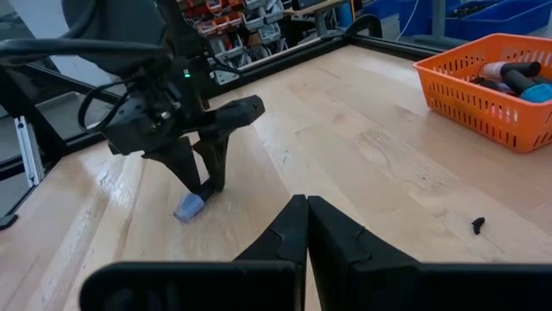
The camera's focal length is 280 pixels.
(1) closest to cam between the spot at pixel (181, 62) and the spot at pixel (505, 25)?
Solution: The spot at pixel (181, 62).
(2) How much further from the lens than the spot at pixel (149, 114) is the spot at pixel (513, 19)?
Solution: About 209.7 cm.
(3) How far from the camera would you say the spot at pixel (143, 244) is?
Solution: About 29.8 cm.
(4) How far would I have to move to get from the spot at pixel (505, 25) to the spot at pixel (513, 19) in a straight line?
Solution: About 6.3 cm.
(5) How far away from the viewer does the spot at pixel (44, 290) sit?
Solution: About 28.4 cm.
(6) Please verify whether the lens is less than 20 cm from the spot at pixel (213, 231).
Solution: No.
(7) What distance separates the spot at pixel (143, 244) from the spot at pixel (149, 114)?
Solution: About 14.5 cm.
